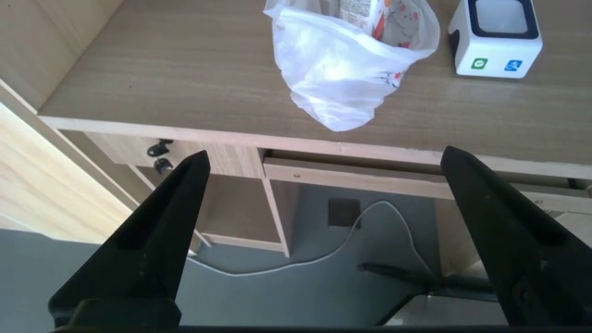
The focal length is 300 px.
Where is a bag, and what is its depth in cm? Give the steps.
Pixel: (344, 68)
Opposite edges: (351, 25), (351, 129)
Size in the image = 129 - 25 = 104 px
Physical size ≈ 11.7 cm
Depth = focal length * physical size / size in the image = 300 * 11.7 / 104 = 33.8 cm
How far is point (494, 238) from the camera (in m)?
0.094
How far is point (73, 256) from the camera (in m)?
1.108
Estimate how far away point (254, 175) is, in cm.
54.6
